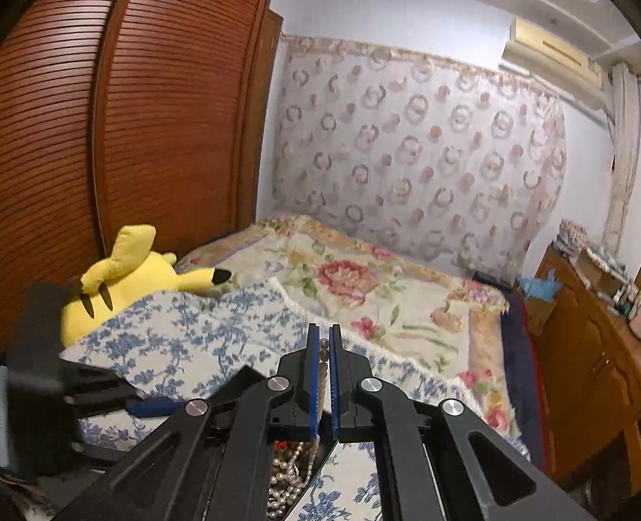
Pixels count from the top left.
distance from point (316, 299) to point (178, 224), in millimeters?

about 646 millimeters

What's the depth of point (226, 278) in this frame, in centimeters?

about 72.2 centimeters

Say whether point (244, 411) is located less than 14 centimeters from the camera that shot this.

yes

